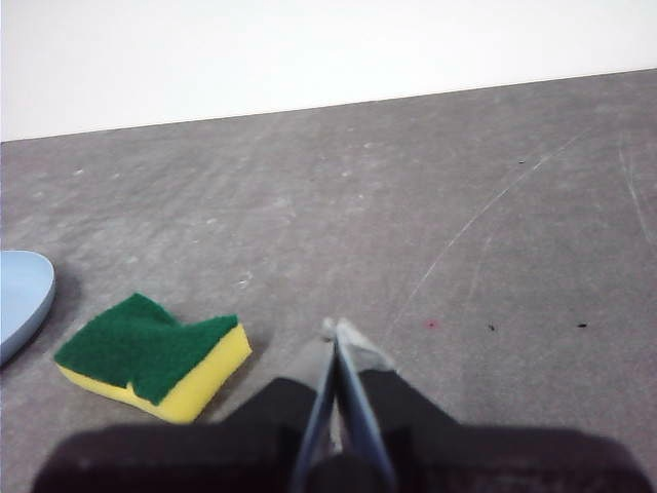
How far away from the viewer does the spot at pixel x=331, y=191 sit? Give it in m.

0.502

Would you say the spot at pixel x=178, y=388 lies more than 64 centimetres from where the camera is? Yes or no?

no

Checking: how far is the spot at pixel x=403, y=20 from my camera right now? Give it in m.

0.695

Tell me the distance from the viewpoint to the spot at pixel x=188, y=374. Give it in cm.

26.3

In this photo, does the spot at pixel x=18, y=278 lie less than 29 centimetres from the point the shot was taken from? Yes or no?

no

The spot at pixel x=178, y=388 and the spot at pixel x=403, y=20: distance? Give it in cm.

63.2

